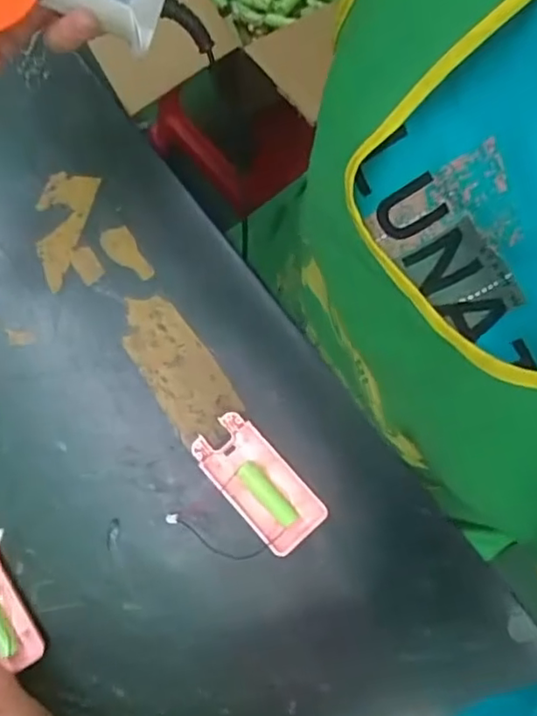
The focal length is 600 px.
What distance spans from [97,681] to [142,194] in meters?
0.346

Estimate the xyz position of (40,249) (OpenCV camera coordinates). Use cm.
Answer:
(-17.1, -8.1, 43.5)

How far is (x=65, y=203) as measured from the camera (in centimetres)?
44.2

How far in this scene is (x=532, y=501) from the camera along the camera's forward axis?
26.8 centimetres

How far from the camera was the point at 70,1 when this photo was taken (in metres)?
0.312

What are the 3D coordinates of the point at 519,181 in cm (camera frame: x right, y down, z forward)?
(9.6, -6.9, 24.3)

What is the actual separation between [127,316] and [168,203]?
0.093m

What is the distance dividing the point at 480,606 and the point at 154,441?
9.62 inches

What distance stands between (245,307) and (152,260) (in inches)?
3.04

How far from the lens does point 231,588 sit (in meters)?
0.405

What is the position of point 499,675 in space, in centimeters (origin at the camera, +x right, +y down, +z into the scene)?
(14.8, 20.6, 40.7)

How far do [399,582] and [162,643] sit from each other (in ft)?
0.537

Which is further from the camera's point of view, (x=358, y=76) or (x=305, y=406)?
(x=305, y=406)

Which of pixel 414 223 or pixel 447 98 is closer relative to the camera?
pixel 447 98

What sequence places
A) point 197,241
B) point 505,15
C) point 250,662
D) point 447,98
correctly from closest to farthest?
point 505,15, point 447,98, point 250,662, point 197,241

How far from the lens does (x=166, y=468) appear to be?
16.38 inches

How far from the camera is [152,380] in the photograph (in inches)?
16.67

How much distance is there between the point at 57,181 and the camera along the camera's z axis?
44.4 cm

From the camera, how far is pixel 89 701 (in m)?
0.385

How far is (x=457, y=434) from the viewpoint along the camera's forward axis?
0.298m

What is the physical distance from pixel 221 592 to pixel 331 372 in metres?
0.167

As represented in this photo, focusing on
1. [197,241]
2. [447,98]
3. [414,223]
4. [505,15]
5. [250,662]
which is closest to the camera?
[505,15]

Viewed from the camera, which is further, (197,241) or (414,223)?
(197,241)
